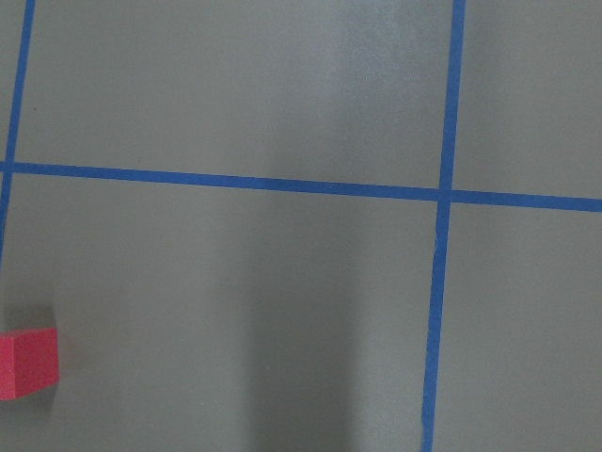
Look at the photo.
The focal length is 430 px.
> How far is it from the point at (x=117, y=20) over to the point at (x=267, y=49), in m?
Roughly 0.15 m.
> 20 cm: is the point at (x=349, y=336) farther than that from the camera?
Yes
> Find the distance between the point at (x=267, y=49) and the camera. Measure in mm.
Somewhere near 384 mm.
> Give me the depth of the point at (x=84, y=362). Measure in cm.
39 cm, roughly.
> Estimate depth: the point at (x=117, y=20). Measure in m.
It's 0.41 m away.
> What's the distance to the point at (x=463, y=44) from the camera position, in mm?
The point at (x=463, y=44) sits about 360 mm away.
